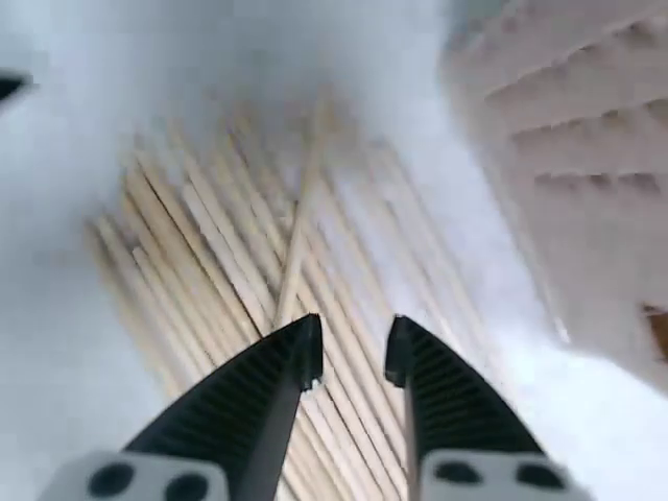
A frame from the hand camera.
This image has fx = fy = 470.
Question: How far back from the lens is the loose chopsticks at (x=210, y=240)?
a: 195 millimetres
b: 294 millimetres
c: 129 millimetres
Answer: a

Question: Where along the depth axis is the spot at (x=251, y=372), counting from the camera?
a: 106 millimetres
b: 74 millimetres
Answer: a

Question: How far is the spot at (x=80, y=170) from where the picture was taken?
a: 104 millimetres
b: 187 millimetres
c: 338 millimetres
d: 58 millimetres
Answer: b

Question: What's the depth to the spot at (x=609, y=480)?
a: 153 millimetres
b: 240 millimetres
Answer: b

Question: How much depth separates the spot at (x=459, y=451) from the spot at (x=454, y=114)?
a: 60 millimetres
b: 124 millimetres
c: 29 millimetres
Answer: b

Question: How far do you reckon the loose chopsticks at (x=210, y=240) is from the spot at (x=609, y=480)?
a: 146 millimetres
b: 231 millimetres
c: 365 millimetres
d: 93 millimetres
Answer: b

